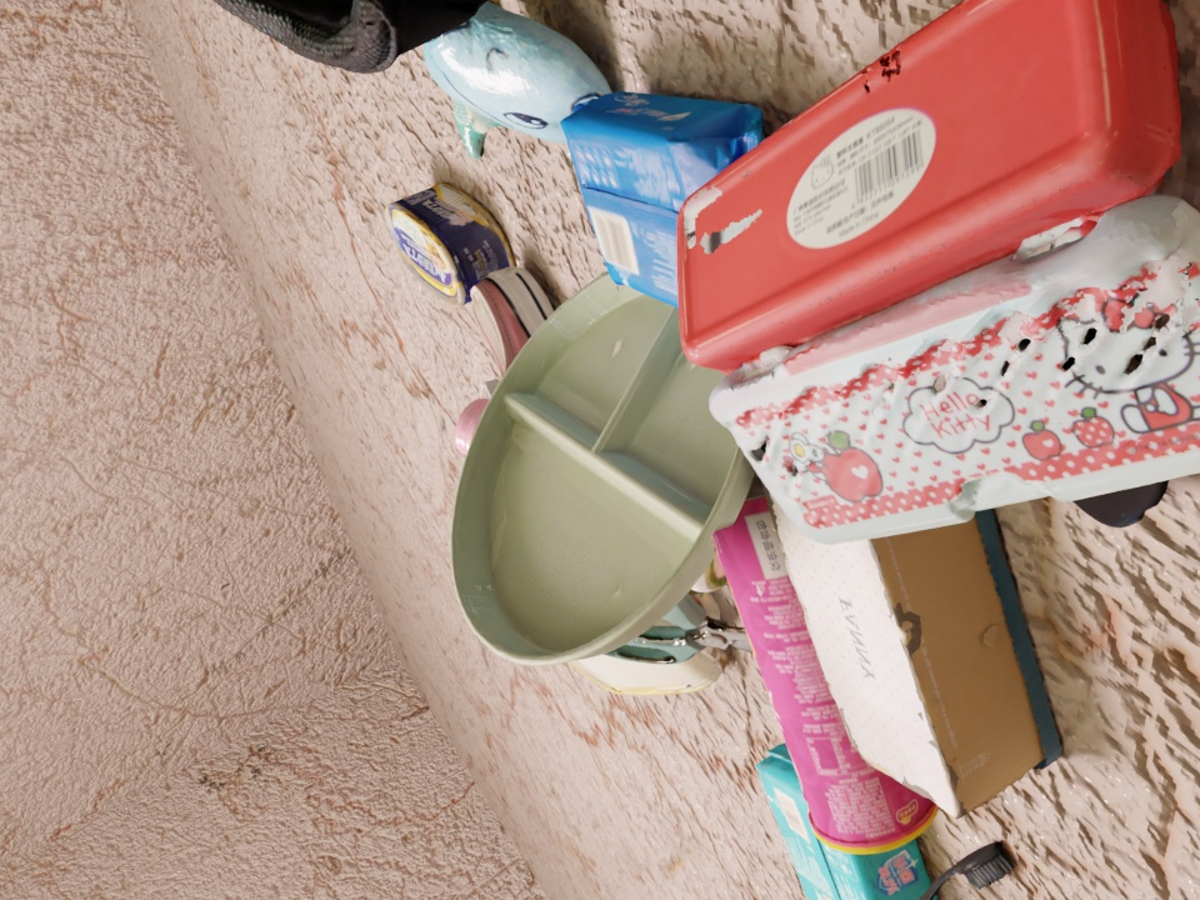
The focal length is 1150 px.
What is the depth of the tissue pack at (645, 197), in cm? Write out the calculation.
Edges: (667, 94), (668, 304)
Physical size ≈ 9.6 cm
Apparent size = sqrt((668 - 667)^2 + (304 - 94)^2) = 210 px
Depth = focal length * physical size / apparent size = 1150 * 9.6 / 210 = 52.6 cm
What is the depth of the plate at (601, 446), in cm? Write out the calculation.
Edges: (673, 309), (484, 644)
Physical size ≈ 20.2 cm
Apparent size = sqrt((673 - 484)^2 + (644 - 309)^2) = 385 px
Depth = focal length * physical size / apparent size = 1150 * 20.2 / 385 = 60.3 cm
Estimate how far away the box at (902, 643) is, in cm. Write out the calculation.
Edges: (776, 508), (1058, 755)
Physical size ≈ 16.7 cm
Apparent size = sqrt((1058 - 776)^2 + (755 - 508)^2) = 375 px
Depth = focal length * physical size / apparent size = 1150 * 16.7 / 375 = 51.2 cm
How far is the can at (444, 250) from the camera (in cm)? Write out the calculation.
Edges: (390, 203), (467, 302)
Physical size ≈ 9.9 cm
Apparent size = sqrt((467 - 390)^2 + (302 - 203)^2) = 125 px
Depth = focal length * physical size / apparent size = 1150 * 9.9 / 125 = 91.1 cm
